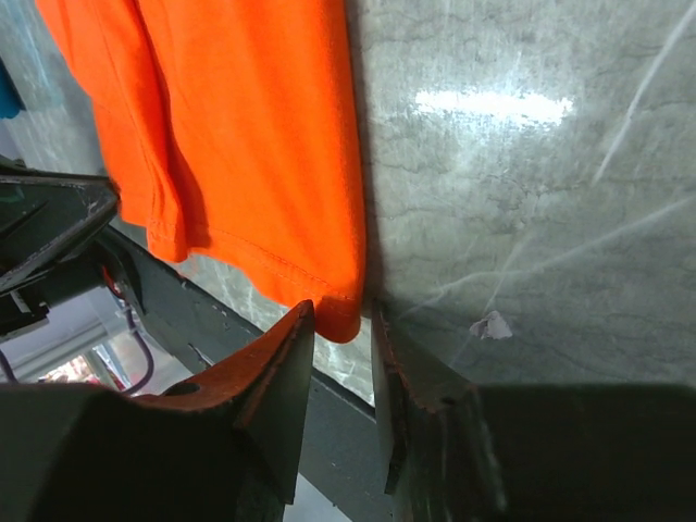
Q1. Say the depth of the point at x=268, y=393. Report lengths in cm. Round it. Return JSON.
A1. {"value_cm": 8}

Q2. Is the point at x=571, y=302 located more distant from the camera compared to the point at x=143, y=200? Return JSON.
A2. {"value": false}

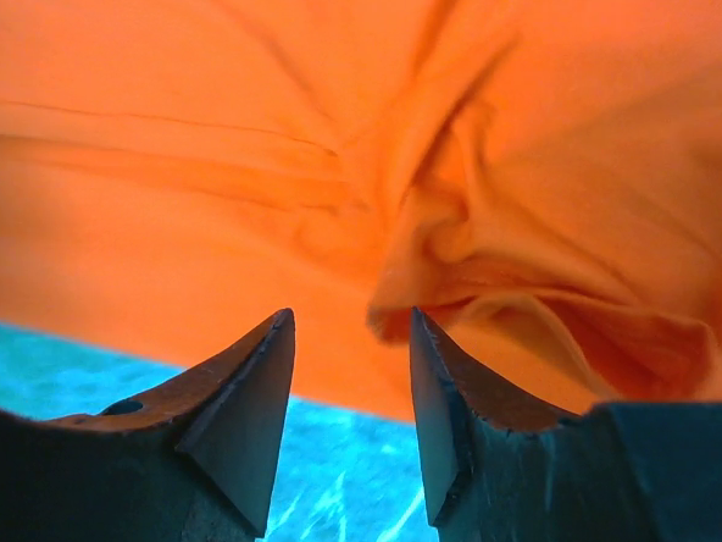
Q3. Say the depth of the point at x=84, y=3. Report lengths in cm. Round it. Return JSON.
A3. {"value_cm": 23}

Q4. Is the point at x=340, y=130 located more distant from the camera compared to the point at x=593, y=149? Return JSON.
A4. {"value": true}

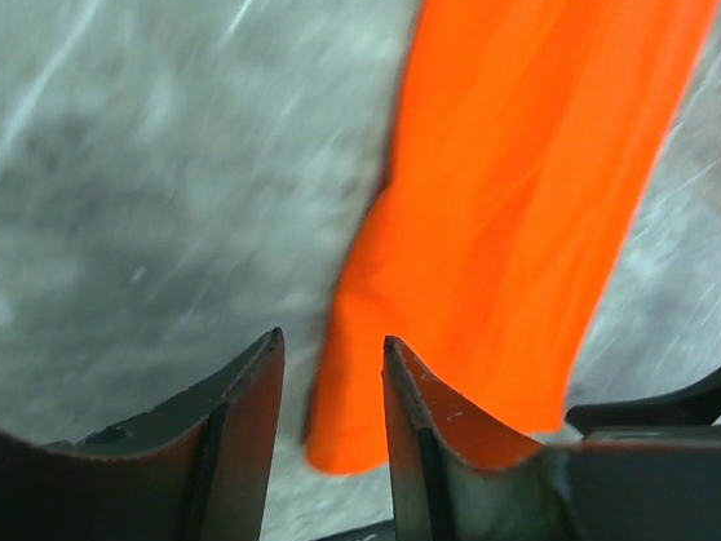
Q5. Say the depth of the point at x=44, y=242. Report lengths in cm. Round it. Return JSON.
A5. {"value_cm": 13}

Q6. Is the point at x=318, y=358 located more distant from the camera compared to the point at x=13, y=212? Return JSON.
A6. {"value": true}

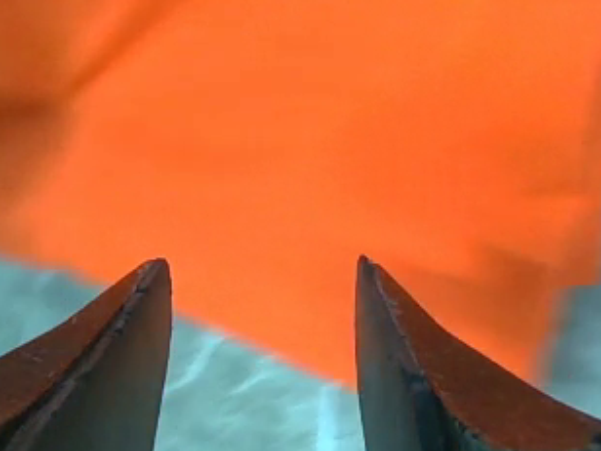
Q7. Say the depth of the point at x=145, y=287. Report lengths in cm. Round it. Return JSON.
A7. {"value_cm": 13}

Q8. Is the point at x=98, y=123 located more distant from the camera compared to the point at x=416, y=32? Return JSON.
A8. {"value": true}

